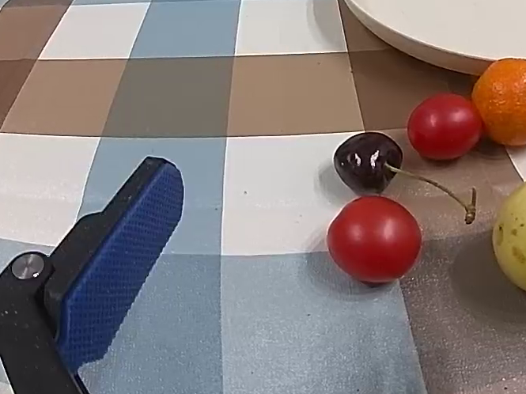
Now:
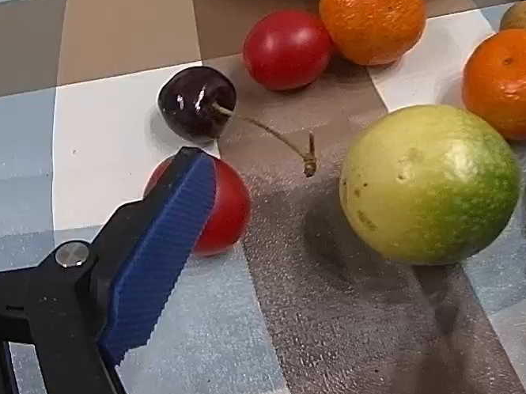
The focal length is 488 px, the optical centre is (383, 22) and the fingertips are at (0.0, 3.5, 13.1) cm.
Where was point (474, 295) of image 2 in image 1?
out of view
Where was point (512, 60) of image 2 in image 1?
out of view
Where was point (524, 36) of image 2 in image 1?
out of view
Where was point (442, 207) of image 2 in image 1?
out of view
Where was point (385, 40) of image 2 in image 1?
out of view
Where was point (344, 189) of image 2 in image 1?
[499, 233]
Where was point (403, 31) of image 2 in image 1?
out of view
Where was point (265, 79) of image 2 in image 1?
[425, 149]
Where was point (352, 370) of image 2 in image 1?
[485, 387]
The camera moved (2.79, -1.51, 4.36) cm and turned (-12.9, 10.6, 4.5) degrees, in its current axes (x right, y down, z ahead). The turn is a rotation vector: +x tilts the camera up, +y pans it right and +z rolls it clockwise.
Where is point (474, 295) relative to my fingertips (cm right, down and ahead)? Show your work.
Same point in image 1: out of view, so can't triangulate
Depth by eye ≈ 15.1 cm
Right of the camera ≈ 3.2 cm
Down from the camera ≈ 9.7 cm
From the fingertips = (right, down, depth) − fingertips = (3.2, 9.7, 15.1) − (0.0, 3.5, 13.1) = (3.2, 6.2, 2.0) cm
Between the fingers? no
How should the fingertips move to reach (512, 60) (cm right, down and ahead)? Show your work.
Same point in image 1: out of view, so can't triangulate
Depth by eye ≈ 18.4 cm
Right of the camera ≈ 5.0 cm
Down from the camera ≈ 1.5 cm
From the fingertips = (right, down, depth) − fingertips = (5.0, 1.5, 18.4) − (0.0, 3.5, 13.1) = (5.0, -2.0, 5.3) cm
Between the fingers? no
